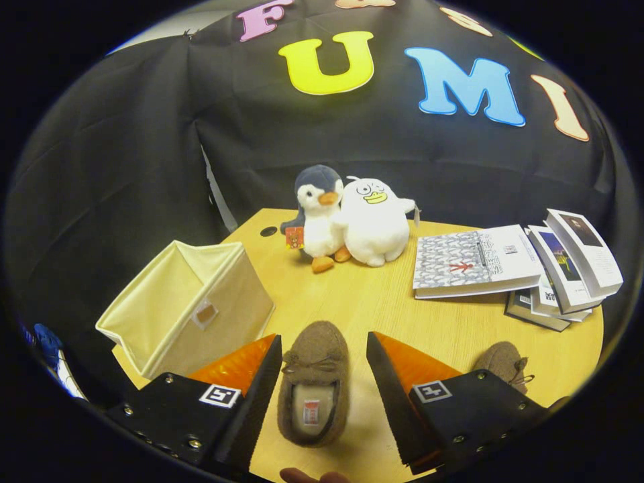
Looking through the camera, the table at pixel <370, 302> is about 0.388 meters away.
From the lens, the spot at <398, 260> is about 0.473 meters away.
Measured point to point, the table at pixel <370, 302> and the spot at <433, 355> are 0.164 meters apart.
The scene depth at the spot at <318, 353> is 0.254 meters.
The spot at <233, 107> is at a depth of 0.687 meters.
